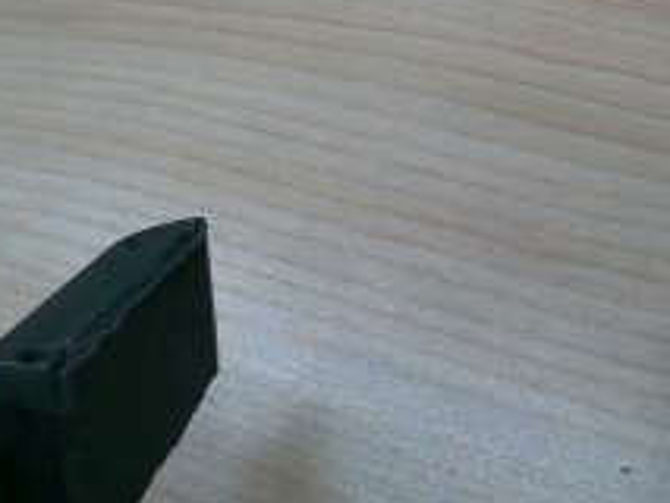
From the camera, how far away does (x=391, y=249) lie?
130 mm

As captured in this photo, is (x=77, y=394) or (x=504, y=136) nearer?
(x=77, y=394)

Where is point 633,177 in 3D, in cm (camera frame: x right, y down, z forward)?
(5.8, -1.4, 12.6)

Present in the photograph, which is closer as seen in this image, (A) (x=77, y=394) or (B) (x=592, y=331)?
(A) (x=77, y=394)

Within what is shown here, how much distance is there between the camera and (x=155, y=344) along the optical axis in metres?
0.080

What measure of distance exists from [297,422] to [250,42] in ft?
0.314

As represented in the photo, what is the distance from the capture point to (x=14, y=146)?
6.53 inches

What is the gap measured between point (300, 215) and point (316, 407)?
0.039 m

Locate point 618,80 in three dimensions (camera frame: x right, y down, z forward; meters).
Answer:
(0.061, -0.037, 0.139)

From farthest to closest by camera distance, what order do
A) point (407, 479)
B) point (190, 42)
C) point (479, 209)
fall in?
point (190, 42) → point (479, 209) → point (407, 479)

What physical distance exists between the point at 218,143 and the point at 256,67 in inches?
0.92

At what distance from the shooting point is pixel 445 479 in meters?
0.108

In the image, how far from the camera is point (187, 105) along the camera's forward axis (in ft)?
0.530

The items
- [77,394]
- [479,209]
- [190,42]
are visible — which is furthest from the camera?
[190,42]

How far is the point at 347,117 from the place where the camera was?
0.491 feet

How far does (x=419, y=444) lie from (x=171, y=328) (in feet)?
0.159

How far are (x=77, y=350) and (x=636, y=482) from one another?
0.081 metres

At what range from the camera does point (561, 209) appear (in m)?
0.127

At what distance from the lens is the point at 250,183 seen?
0.478ft

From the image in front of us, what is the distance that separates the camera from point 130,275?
79 millimetres

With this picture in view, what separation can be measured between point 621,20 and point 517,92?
3.3cm

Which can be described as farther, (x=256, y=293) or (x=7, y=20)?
(x=7, y=20)

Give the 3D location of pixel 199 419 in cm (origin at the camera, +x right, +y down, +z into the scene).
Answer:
(-2.2, 2.8, 12.2)
